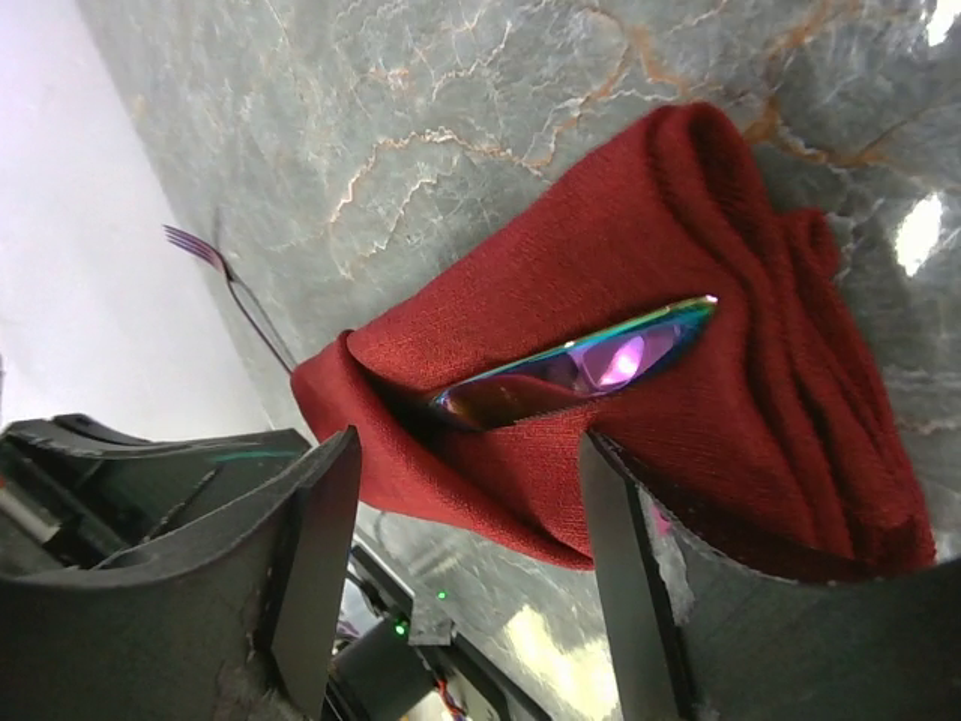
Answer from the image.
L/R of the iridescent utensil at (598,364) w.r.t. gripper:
Right
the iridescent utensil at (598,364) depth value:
12.5 cm
